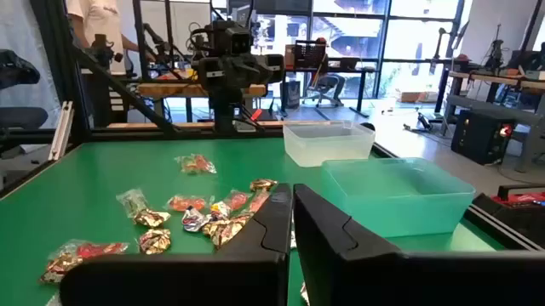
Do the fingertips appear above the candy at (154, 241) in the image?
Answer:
Yes.
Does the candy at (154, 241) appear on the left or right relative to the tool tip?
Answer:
Looks like left.
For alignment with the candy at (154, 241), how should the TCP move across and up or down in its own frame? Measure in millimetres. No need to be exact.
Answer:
The gripper should go 151 mm left and 161 mm down.
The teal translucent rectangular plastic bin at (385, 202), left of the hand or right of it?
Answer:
It's right for the teal translucent rectangular plastic bin.
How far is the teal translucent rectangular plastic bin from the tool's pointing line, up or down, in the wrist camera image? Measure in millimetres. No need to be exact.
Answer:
Moving 123 mm down aligns it.
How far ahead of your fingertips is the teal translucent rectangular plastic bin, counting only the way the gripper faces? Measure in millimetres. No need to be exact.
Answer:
203 mm along the approach axis.
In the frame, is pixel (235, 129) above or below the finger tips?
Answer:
Pixel (235, 129) appears above the finger tips in the frame.
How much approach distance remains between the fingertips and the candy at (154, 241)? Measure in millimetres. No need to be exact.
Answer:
About 177 mm along the axis.
